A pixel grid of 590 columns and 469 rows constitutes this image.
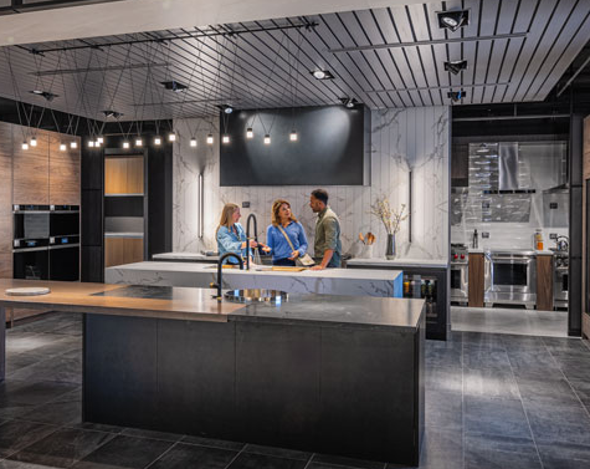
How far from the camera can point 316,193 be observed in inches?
273

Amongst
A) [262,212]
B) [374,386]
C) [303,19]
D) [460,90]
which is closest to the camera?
[374,386]

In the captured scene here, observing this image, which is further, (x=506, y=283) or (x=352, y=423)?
(x=506, y=283)

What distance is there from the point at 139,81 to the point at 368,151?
323cm

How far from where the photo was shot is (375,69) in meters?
6.02

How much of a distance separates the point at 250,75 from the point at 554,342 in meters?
4.87

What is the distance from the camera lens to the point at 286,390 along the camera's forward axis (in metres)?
3.78

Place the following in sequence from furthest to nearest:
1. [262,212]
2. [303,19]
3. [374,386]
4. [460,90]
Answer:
[262,212] > [460,90] > [303,19] > [374,386]

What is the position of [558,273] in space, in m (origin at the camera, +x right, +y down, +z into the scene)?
(4.27, 0.62, 9.65)

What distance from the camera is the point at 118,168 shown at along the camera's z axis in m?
9.48

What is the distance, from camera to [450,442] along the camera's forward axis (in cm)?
400

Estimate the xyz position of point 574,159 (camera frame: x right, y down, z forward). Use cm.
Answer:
(358, -96, 762)

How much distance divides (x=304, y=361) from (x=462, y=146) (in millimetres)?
7217

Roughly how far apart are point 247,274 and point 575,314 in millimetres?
4560

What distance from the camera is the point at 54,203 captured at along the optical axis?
27.6ft

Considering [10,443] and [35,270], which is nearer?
[10,443]

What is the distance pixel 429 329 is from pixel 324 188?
2.51 meters

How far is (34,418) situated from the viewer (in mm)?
4280

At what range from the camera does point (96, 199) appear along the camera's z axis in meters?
9.25

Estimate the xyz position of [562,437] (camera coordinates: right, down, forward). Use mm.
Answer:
(1856, 1411, 4149)

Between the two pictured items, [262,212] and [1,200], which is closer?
[1,200]

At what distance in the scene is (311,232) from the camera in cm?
854

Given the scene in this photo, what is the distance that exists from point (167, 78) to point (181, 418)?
3.99 metres
